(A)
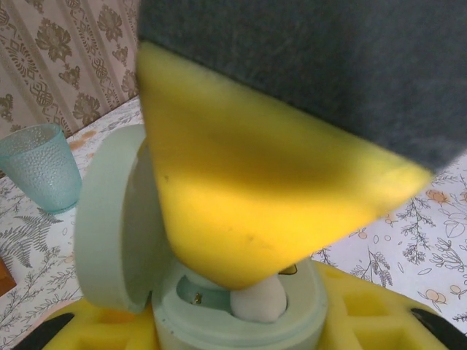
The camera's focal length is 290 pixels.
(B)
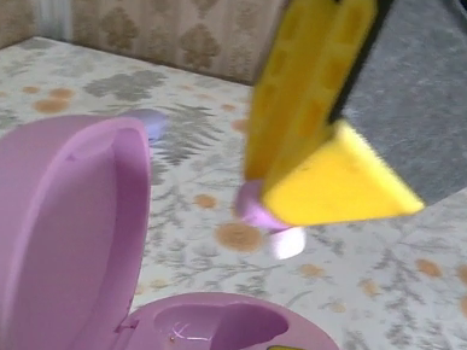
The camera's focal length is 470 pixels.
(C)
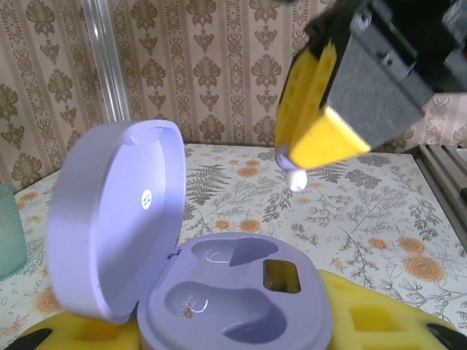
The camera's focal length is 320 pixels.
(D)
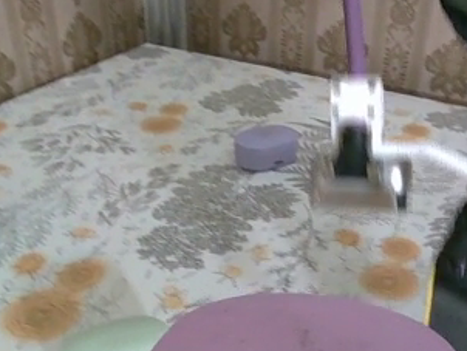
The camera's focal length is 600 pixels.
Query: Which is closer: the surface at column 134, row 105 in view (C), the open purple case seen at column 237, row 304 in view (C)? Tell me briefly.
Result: It's the open purple case seen at column 237, row 304 in view (C).
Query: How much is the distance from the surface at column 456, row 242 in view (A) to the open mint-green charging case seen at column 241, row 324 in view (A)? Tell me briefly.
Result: Roughly 29.7 centimeters.
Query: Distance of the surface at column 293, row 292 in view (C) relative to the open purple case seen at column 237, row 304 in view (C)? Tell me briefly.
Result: My estimate is 1.4 centimeters.
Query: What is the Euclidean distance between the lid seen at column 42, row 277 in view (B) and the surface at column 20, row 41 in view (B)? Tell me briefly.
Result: About 79.9 centimeters.
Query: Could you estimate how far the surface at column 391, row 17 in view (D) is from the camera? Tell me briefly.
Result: 72.4 centimeters, roughly.
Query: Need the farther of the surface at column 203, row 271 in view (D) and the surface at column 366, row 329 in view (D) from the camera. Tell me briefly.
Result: The surface at column 203, row 271 in view (D) is further away.
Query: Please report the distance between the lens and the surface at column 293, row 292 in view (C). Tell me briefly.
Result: That's 7.1 centimeters.
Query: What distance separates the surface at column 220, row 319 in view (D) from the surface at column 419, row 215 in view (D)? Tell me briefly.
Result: That's roughly 41.3 centimeters.
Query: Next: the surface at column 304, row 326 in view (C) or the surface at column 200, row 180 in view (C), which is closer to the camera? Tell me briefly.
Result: The surface at column 304, row 326 in view (C) is closest.
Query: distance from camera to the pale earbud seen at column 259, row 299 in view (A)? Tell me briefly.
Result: It's roughly 5.4 centimeters from the lens.
